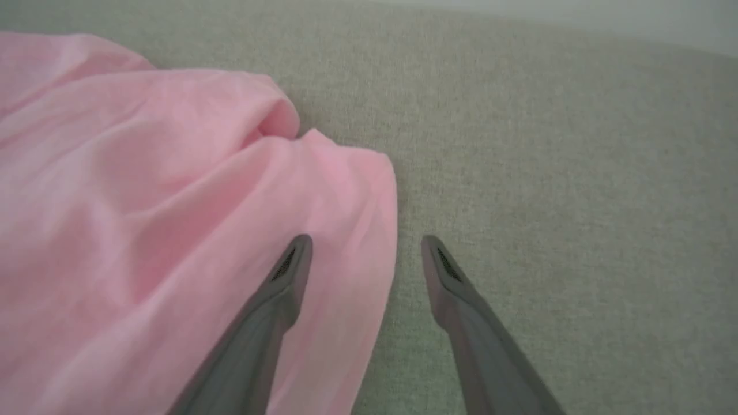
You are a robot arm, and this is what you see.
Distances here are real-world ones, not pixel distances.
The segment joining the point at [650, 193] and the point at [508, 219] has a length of 9 cm.
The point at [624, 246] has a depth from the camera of 15 cm.
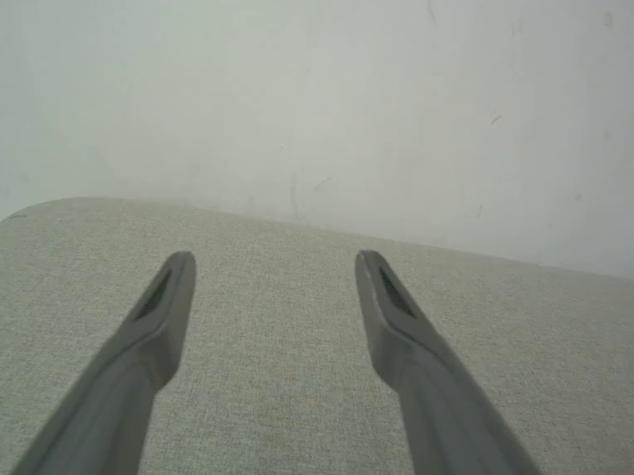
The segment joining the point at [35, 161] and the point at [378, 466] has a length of 62 cm.
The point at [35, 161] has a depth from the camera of 57 cm.
